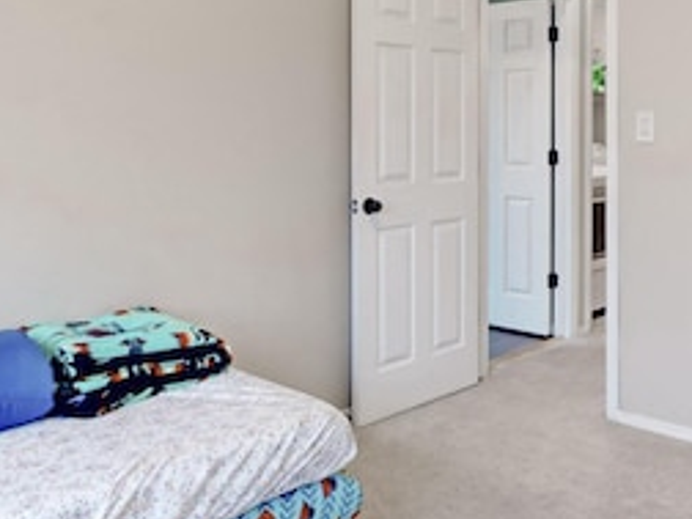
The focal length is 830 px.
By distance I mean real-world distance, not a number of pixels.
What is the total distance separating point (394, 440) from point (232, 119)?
4.46 feet

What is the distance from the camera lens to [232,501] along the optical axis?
6.87 ft

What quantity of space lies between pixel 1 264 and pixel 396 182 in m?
1.45

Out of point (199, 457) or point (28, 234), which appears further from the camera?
point (28, 234)

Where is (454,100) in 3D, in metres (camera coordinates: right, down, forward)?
(0.48, -0.70, 3.60)

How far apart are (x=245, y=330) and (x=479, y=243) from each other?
1177mm

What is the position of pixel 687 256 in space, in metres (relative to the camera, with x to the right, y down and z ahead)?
(1.30, 0.00, 3.02)

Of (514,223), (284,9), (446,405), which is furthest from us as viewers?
(514,223)

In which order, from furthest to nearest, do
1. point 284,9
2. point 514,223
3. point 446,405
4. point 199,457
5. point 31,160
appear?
point 514,223, point 446,405, point 284,9, point 31,160, point 199,457

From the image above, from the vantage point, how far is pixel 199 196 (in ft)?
9.96

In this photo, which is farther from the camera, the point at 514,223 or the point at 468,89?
the point at 514,223

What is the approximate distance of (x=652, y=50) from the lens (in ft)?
9.84

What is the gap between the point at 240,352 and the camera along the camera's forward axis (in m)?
3.22

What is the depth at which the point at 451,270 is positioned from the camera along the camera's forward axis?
3716 millimetres

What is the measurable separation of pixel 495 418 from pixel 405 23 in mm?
1680

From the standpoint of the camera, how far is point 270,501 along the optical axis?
2.19m

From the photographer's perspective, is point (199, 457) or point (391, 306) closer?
point (199, 457)

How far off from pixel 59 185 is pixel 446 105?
1.59 meters

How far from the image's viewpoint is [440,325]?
3.73 meters

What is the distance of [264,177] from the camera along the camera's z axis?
3.19 metres

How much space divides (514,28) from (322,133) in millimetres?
1899

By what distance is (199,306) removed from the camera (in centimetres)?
310

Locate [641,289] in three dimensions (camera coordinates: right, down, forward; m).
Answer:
(1.17, 0.13, 3.20)
